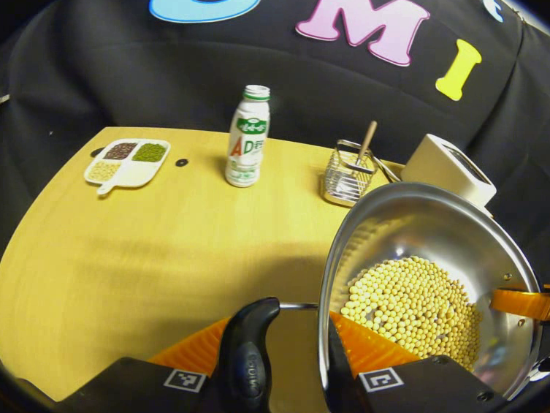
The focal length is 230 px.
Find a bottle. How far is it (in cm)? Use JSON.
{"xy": [246, 137], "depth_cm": 34.8}
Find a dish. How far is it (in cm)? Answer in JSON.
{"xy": [126, 163], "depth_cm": 37.3}
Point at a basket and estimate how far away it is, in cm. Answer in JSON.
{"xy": [348, 176], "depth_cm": 43.7}
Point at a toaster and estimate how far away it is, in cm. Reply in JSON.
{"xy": [445, 167], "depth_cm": 40.6}
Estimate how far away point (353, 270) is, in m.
0.19
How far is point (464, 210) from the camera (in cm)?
19.8
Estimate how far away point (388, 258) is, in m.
0.22
